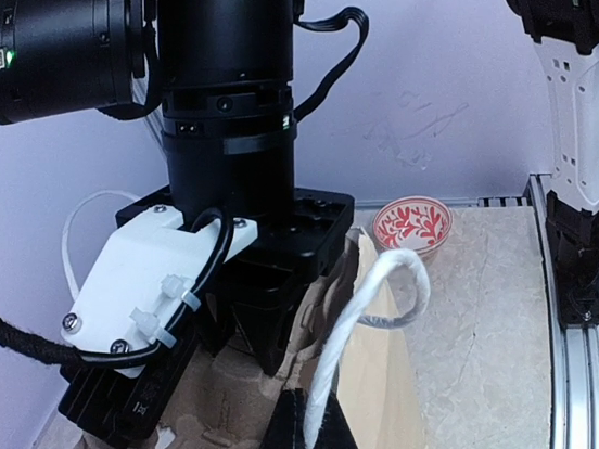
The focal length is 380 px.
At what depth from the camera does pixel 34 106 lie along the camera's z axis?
0.391 ft

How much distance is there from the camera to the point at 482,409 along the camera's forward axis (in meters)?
0.352

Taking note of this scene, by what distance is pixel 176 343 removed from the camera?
11.8cm

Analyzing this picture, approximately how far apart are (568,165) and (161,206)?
36.5cm

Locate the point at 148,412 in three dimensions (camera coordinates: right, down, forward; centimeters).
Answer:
(-4.8, 6.0, 10.5)

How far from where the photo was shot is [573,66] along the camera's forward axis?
236 mm

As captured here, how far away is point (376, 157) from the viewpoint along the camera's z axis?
27.05 inches

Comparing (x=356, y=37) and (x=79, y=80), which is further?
(x=356, y=37)

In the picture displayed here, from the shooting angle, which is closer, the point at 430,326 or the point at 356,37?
the point at 430,326

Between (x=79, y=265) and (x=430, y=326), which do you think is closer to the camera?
(x=430, y=326)

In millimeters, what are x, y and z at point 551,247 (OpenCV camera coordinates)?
(358, 35, 463)

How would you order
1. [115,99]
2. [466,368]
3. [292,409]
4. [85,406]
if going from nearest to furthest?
[292,409]
[85,406]
[115,99]
[466,368]

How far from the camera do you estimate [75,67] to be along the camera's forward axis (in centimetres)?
11.4

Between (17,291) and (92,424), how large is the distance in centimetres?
57.1

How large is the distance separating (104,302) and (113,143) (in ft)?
2.252

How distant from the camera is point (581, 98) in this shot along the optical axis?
0.253 m

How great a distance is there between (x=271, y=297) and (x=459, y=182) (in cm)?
60.8

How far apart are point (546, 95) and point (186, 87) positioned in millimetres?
588

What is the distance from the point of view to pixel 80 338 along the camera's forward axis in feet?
0.347

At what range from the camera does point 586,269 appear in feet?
1.280

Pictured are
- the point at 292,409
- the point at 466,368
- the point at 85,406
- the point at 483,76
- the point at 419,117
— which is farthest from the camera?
the point at 419,117

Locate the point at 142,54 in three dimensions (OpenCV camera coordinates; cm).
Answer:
(-5.7, -6.1, 12.2)

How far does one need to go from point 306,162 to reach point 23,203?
1.741ft
